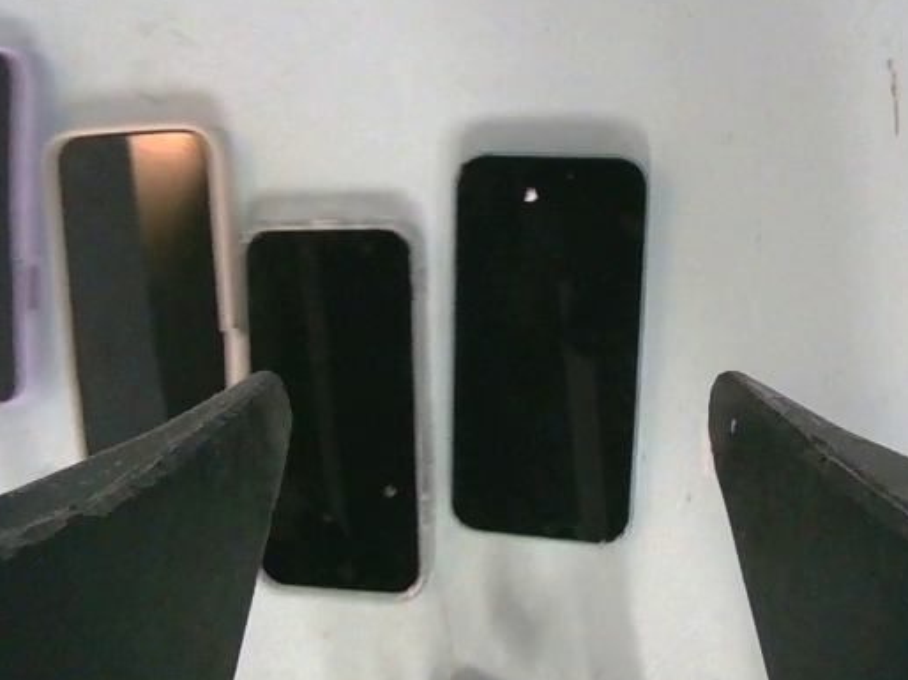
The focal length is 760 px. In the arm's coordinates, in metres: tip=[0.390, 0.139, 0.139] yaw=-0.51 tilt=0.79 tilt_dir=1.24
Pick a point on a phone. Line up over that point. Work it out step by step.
Phone: at (552, 211)
Going straight down, the gripper lands at: (565, 308)
Error right in the picture ≈ -0.005 m
Error up in the picture ≈ 0.036 m
Picture right, in the arm's axes = (cos(yaw), sin(yaw)) = (cos(-0.51), sin(-0.51)) = (0.873, -0.488)
Picture up, in the arm's axes = (-sin(yaw), cos(yaw)) = (0.488, 0.873)
Move = error right * picture right + error up * picture up = -0.005 * (0.873, -0.488) + 0.036 * (0.488, 0.873) = (0.013, 0.034) m
New position = tip + move = (0.390, 0.139) + (0.013, 0.034) = (0.403, 0.173) m
Length of the move = sqrt(0.013^2 + 0.034^2) = 0.036 m
Lined up to begin with (within 0.02 m)? 0.036 >= 0.02, so no
